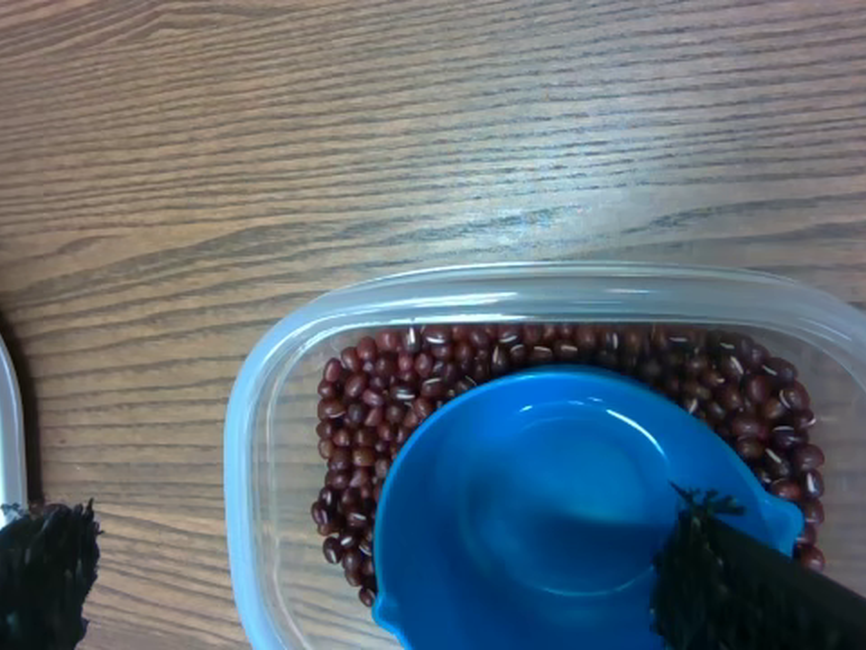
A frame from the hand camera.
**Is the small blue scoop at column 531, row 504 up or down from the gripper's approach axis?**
down

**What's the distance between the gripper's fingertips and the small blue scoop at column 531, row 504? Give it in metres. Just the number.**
0.068

